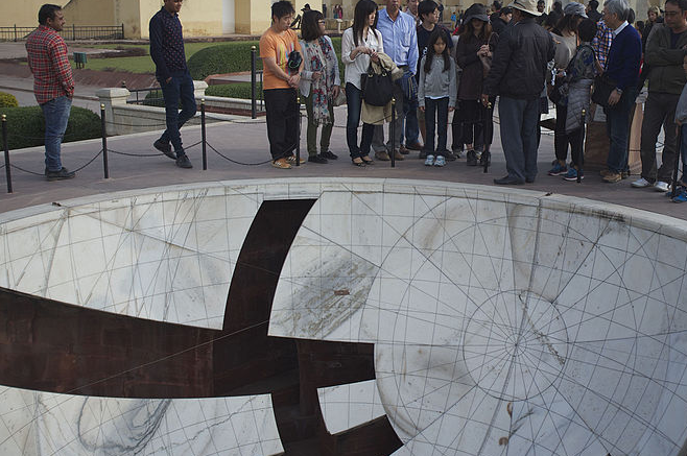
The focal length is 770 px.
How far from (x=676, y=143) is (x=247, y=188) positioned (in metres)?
3.81

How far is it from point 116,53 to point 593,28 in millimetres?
17588

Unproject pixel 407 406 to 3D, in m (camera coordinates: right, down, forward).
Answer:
(0.55, 1.52, 6.56)

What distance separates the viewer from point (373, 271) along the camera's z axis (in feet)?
22.3

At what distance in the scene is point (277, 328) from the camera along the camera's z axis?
6.85 m

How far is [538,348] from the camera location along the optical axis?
6199 mm

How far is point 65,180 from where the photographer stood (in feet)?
23.5

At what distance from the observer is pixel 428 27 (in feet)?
27.4

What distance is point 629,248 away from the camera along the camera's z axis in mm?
5828

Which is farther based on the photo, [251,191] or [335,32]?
[335,32]

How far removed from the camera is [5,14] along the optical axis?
2963 centimetres

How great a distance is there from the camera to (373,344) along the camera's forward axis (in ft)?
22.1

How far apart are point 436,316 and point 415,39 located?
10.5ft

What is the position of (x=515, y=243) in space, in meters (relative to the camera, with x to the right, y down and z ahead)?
(1.45, 0.13, 6.44)

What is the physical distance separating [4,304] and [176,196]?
1.59 m

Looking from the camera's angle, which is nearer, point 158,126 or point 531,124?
point 531,124

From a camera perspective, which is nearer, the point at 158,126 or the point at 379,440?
the point at 379,440

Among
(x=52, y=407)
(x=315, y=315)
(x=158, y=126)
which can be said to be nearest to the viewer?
(x=52, y=407)

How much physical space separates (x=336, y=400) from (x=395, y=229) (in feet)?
5.17

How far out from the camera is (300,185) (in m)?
6.81

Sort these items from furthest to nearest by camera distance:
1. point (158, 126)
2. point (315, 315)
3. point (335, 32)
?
point (335, 32) > point (158, 126) > point (315, 315)

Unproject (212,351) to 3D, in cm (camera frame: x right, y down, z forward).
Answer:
(-112, 105, 663)

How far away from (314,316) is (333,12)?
148 ft
